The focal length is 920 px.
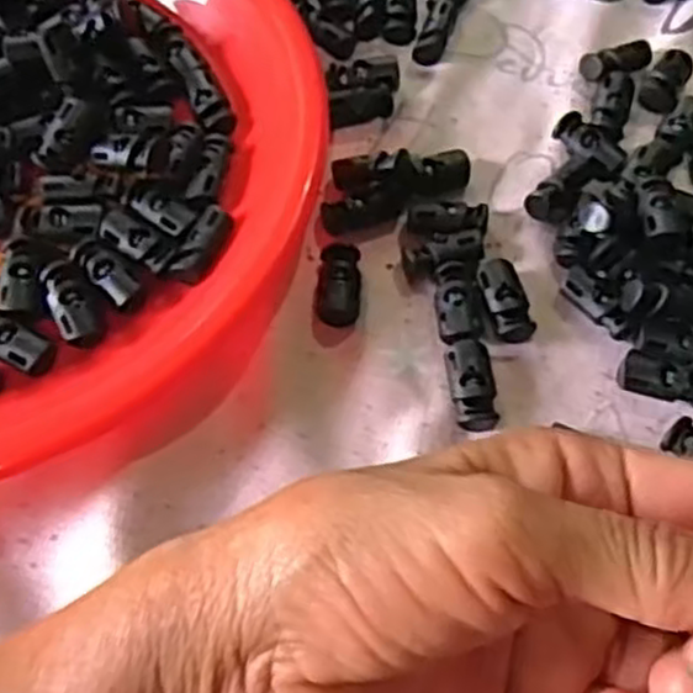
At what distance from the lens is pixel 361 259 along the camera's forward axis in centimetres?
31.4

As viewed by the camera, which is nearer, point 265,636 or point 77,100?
point 265,636

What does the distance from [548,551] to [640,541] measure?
20 mm

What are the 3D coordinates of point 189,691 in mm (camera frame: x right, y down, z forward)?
(-34, 74, 198)

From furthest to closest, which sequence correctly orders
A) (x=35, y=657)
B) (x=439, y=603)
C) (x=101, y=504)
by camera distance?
(x=101, y=504)
(x=35, y=657)
(x=439, y=603)

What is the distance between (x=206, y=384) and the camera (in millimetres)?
290

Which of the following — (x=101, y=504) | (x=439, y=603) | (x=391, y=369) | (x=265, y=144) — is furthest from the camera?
(x=265, y=144)

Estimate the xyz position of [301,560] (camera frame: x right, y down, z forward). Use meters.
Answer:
(-0.009, 0.044, 0.190)

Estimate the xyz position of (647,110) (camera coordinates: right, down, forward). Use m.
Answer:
(0.113, -0.088, 0.343)

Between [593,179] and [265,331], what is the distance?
12.8 centimetres

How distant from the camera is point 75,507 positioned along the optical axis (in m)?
0.271

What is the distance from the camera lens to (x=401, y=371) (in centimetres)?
29.4

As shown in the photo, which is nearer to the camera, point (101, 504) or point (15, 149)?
point (101, 504)

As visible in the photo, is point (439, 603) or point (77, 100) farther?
point (77, 100)

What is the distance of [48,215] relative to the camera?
1.011 feet

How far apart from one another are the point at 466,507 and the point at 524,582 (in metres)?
0.018

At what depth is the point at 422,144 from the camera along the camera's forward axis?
333 mm

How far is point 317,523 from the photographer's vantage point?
0.629ft

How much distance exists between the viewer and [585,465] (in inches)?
8.49

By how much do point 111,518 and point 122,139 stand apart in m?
0.133

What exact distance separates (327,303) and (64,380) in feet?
0.282

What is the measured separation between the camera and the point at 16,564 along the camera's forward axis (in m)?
0.265

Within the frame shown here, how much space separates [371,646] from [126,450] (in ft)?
0.386
